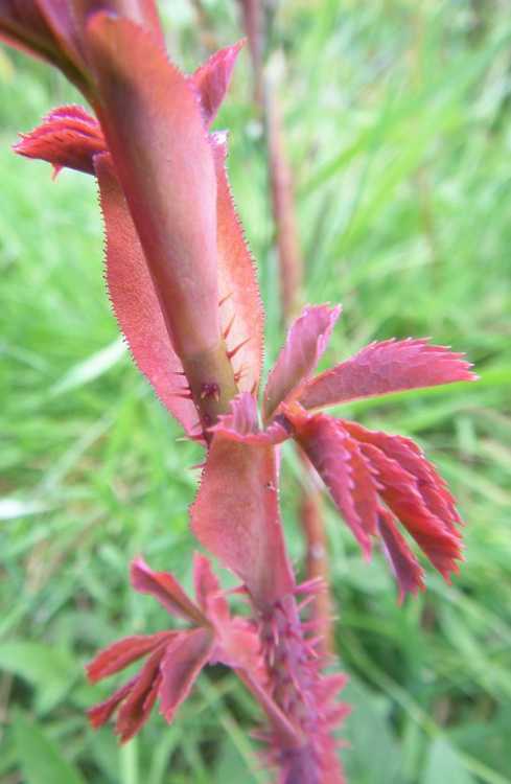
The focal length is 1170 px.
**What is the distance between the camera and the unfurling leaf at (386, 371) (mm)? Format: JSON**
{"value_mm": 85}

**What is the distance between the camera and the surface at (372, 362) (mm)? Format: JSON**
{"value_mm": 86}

**Judging from the image, how far is the surface at (412, 520) from the unfurling leaf at (386, 371) (mm)? Format: JSON**
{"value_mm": 11}

**Determine whether the surface at (412, 520) is located at a distance greater than 130 mm from the camera. Format: JSON**
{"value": false}

